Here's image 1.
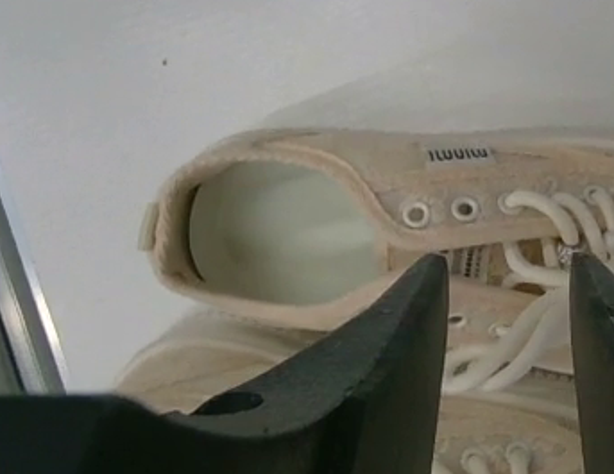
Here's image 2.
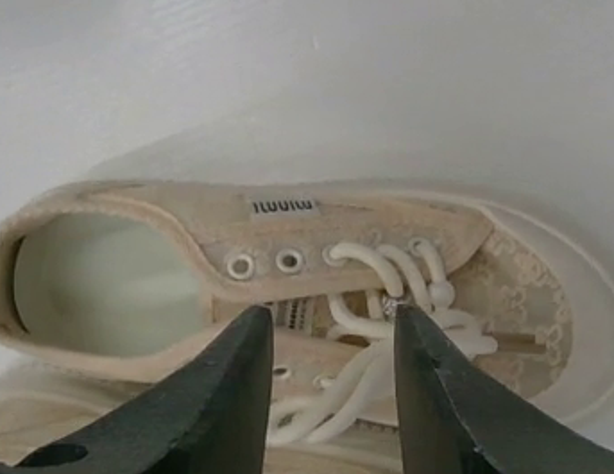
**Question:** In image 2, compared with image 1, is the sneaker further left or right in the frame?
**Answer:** left

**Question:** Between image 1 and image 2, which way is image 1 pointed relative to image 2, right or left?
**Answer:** left

